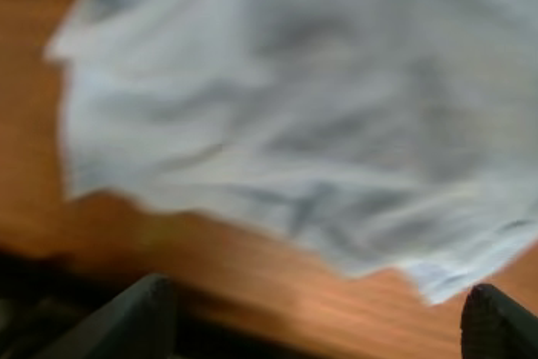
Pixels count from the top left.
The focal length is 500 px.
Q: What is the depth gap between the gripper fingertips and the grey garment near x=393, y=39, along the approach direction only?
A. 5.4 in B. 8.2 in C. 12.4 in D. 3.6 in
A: D
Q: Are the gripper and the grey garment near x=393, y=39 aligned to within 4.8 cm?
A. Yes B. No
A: A
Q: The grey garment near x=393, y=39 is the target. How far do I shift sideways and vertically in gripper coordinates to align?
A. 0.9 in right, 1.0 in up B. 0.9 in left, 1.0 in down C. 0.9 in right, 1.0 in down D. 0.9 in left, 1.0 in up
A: A
